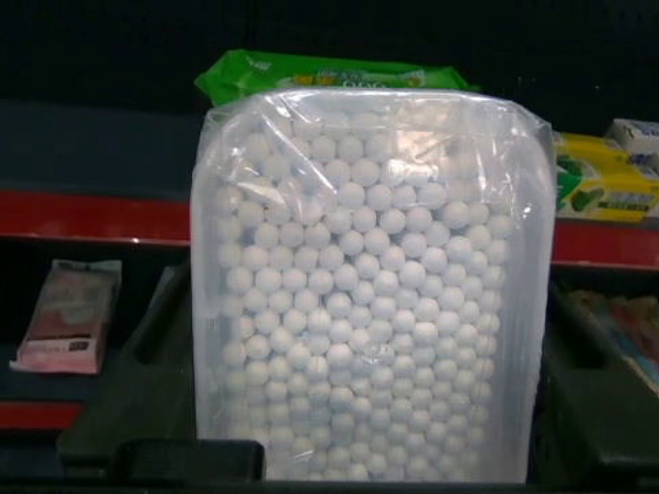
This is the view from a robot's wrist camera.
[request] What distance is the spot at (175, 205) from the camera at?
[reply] roughly 38.3 cm
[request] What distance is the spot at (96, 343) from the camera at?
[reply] roughly 68.8 cm
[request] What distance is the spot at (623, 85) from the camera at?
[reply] roughly 66.7 cm
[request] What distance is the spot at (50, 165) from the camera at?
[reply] roughly 39.2 cm
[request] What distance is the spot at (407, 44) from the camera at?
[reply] roughly 60.7 cm
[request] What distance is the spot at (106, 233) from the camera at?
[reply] roughly 38.6 cm
